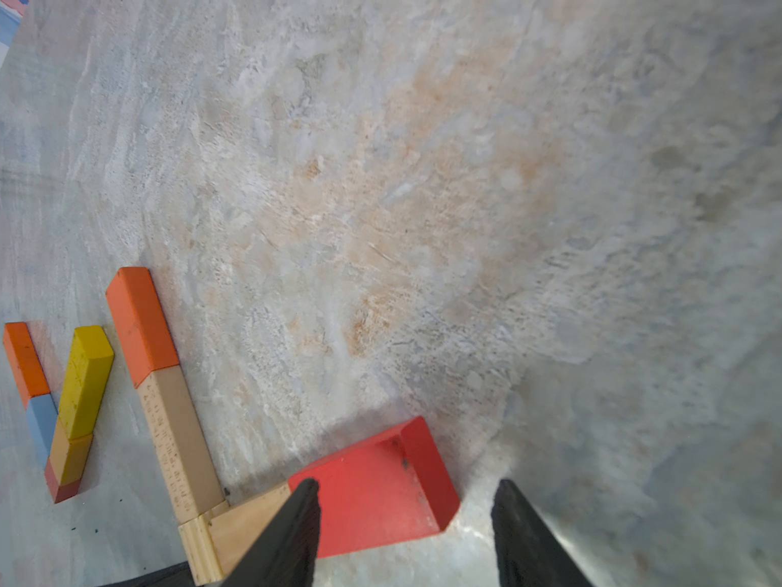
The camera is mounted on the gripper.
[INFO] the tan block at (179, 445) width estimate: 3 centimeters
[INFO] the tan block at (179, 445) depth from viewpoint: 18 centimeters
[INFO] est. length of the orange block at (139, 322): 6 centimeters
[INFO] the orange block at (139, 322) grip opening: 3 centimeters
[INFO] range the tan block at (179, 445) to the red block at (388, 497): 14 centimeters
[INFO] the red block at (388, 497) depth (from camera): 11 centimeters
